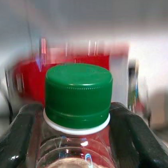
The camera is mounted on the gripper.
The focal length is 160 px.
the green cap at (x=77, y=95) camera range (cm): 6.2
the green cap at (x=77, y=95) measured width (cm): 2.9
